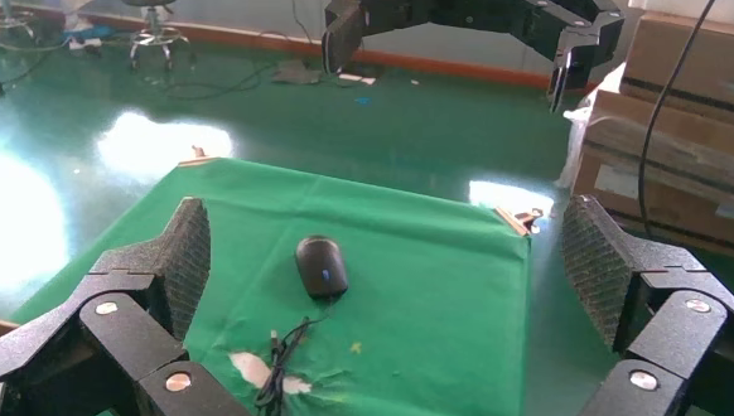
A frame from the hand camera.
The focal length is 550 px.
Q: What distance separates the mouse at column 320, row 265 from the camera (centimeters)? Answer in a sentence.
A: That's 70 centimetres.
Q: What distance separates pixel column 315, row 136 from the camera (centimeters)? Answer in a sentence.
A: That's 264 centimetres.
Q: What distance separates pixel column 71, row 92 from the camera (centimeters)? Answer in a sentence.
A: That's 289 centimetres.
Q: What distance separates pixel column 553, row 209 from the camera (centimeters)? Answer in a sentence.
A: That's 225 centimetres.
Q: What distance separates pixel column 136, row 221 from the camera (centimeters)? Answer in a sentence.
A: That's 81 centimetres.
Q: What distance separates pixel column 698, row 69 from the camera (centimeters)? Answer in a sentence.
A: That's 168 centimetres.
Q: So how far is pixel column 71, row 92 from the mouse at column 320, row 265 (centimeters)? Tell me briefly.
A: About 277 centimetres apart.
